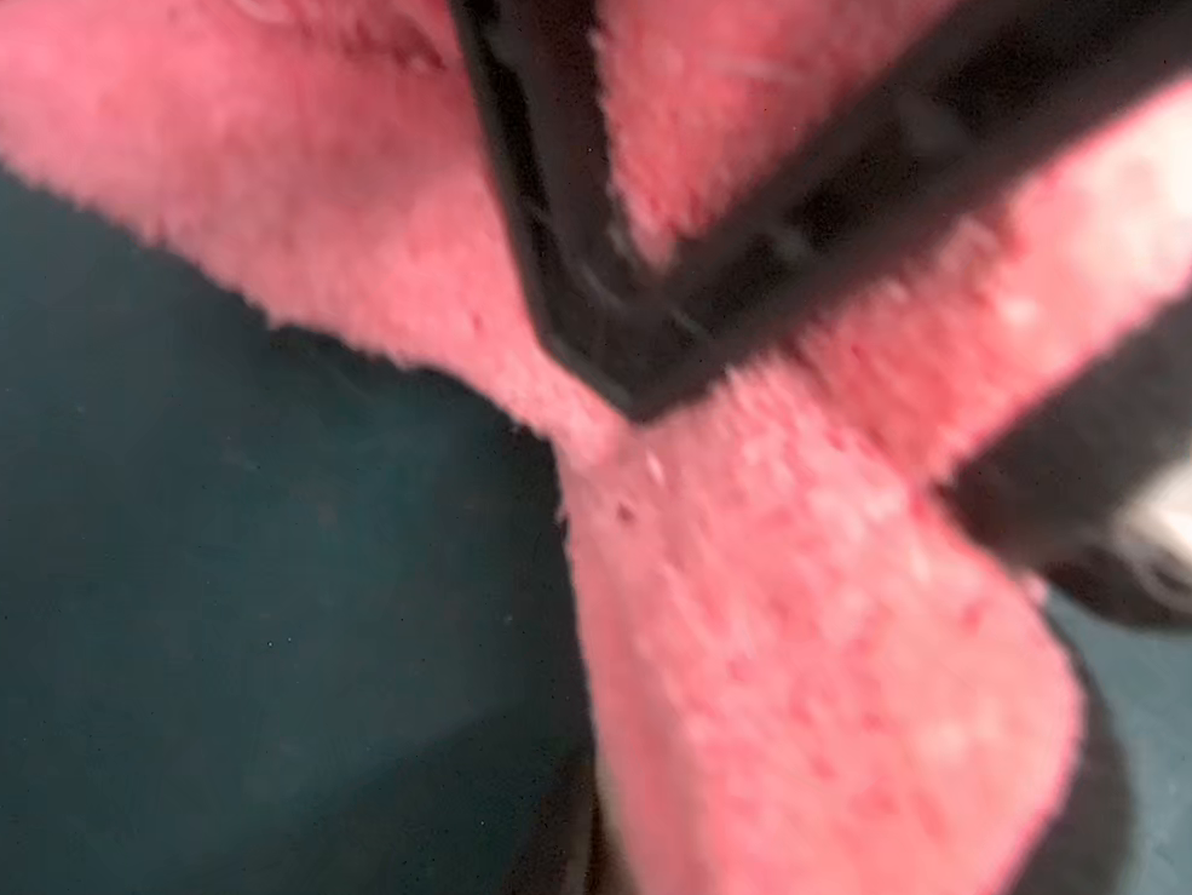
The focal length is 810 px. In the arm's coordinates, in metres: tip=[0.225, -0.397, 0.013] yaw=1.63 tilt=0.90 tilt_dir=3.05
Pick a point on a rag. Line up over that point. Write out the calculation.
Rag: at (248, 69)
Going straight down, the gripper lands at: (694, 818)
Error right in the picture ≈ -0.049 m
Error up in the picture ≈ 0.059 m
Picture right, in the arm's axes = (cos(yaw), sin(yaw)) = (cos(1.63), sin(1.63)) = (-0.059, 0.998)
Picture up, in the arm's axes = (-sin(yaw), cos(yaw)) = (-0.998, -0.059)
Move = error right × picture right + error up × picture up = -0.049 × (-0.059, 0.998) + 0.059 × (-0.998, -0.059) = (-0.056, -0.052) m
Goal = tip + move = (0.225, -0.397) + (-0.056, -0.052) = (0.169, -0.449) m
Length of the move = √((-0.056)² + (-0.052)²) = 0.076 m
Already lined up (within 0.02 m)? 0.076 ≥ 0.02, so no
